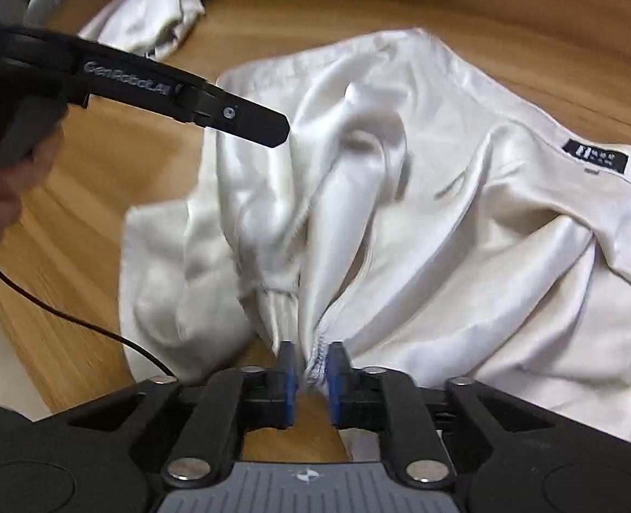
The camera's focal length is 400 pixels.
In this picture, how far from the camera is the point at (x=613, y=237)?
228 millimeters

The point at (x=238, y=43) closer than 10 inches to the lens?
No

